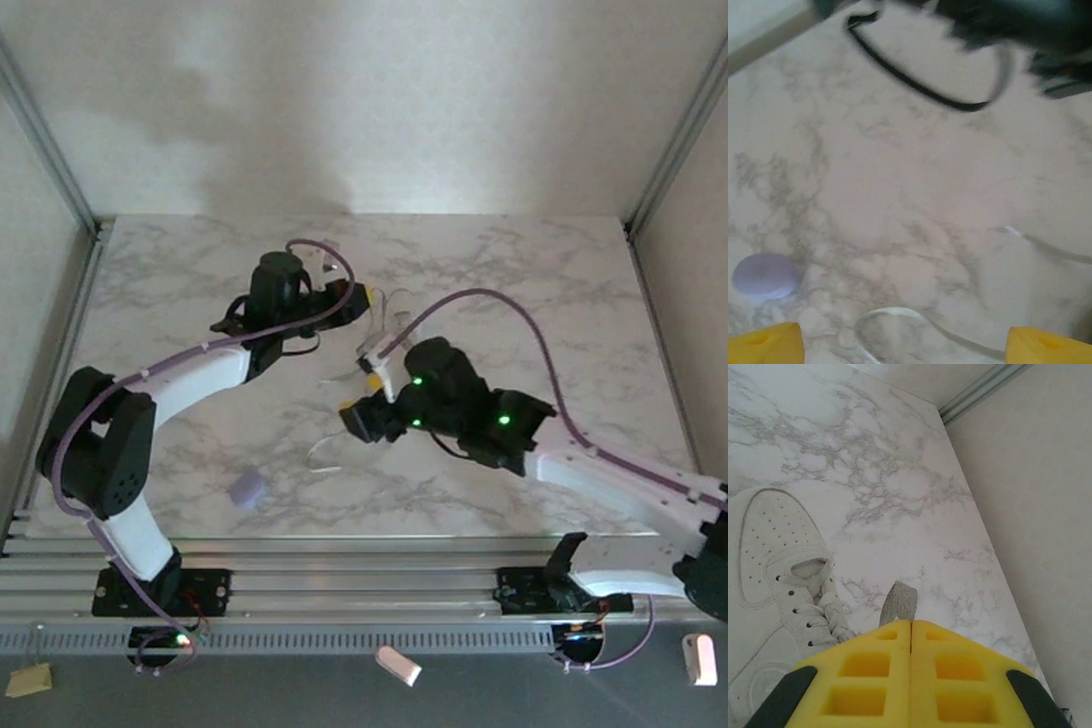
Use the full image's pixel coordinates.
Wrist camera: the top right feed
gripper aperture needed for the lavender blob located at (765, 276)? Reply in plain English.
Around 4.4 cm across.
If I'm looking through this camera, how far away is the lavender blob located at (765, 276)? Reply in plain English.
About 31.7 cm from the camera.
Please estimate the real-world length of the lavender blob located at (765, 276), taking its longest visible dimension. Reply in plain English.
About 6.4 cm, I think.
